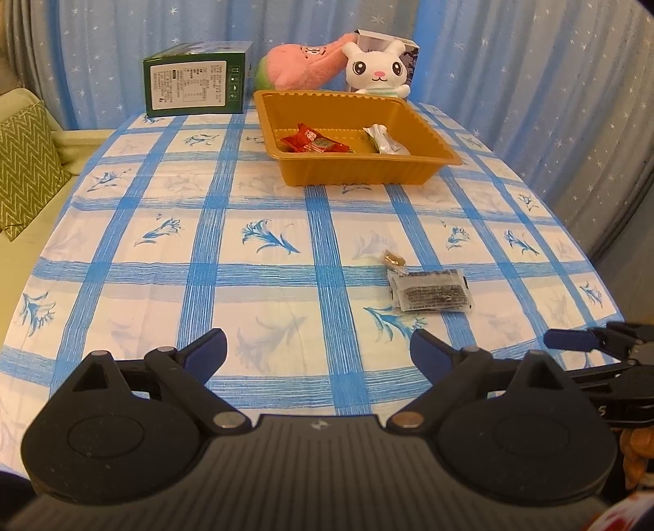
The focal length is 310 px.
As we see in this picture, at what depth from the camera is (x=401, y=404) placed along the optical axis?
208 millimetres

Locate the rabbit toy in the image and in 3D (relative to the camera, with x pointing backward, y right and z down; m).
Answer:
(378, 69), at (-0.488, 0.112, -0.358)

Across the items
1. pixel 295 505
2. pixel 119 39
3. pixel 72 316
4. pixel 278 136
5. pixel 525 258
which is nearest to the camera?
pixel 295 505

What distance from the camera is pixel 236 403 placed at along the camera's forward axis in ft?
0.633

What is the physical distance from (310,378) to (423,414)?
0.167 m

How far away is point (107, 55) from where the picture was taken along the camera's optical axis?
0.711m

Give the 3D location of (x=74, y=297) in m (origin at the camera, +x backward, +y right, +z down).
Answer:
(-0.220, -0.233, 0.037)

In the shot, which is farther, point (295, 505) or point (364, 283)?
point (364, 283)

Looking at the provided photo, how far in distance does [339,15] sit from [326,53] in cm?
27.2

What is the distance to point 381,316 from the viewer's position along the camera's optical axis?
26.3 cm

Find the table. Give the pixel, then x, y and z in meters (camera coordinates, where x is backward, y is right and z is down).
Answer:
(262,294), at (-0.262, -0.049, 0.032)

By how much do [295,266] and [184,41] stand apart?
85.5cm

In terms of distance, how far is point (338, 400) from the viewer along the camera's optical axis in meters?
0.206

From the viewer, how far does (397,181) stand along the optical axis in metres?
0.411

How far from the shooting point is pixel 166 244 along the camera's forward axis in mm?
284

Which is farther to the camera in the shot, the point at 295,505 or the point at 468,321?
the point at 468,321

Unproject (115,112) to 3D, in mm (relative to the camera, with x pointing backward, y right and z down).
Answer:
(-887, -786, -566)

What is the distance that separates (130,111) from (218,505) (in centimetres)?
125.2

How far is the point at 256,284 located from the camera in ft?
0.883

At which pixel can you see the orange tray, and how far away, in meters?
(359,174), 0.379 meters
